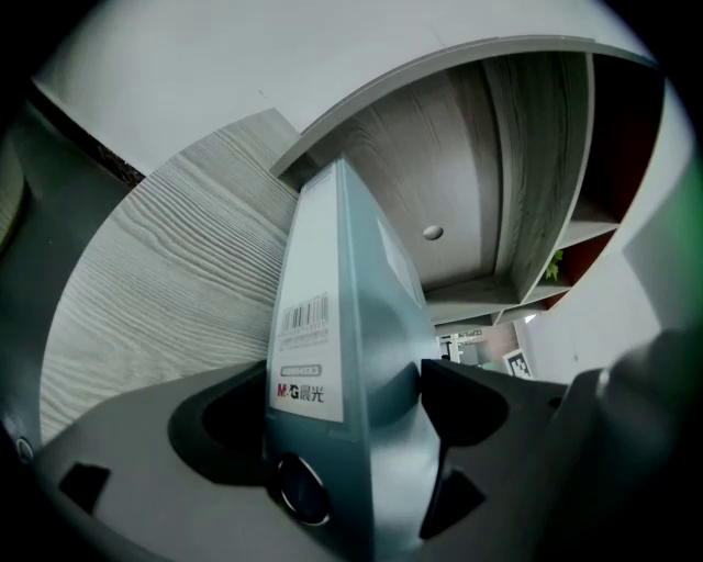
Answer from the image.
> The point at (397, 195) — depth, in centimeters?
28.7cm
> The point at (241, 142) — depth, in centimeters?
10.9cm
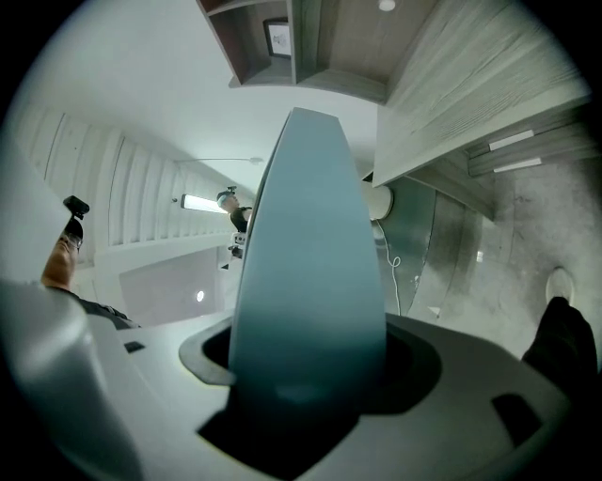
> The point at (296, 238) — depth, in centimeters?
7.6cm
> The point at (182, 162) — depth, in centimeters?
152.9cm
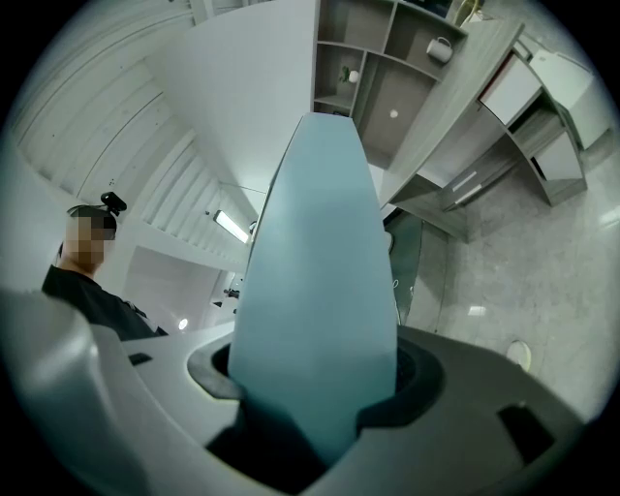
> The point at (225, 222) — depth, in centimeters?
216.6cm
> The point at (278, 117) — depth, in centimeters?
87.2cm
